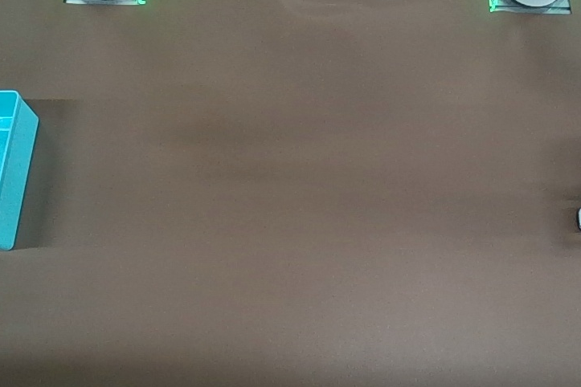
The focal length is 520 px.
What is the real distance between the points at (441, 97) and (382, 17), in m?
0.241
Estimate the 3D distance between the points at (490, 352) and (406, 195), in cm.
34.4
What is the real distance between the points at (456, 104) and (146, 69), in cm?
70.3
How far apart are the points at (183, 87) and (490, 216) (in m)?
0.723
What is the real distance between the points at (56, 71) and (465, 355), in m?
1.068
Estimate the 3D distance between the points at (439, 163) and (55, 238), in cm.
81.2
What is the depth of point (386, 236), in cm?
107.1
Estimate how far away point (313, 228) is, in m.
1.077
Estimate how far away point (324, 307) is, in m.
1.027
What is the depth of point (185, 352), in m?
0.998
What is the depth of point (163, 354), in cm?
99.7
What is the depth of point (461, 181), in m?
1.109
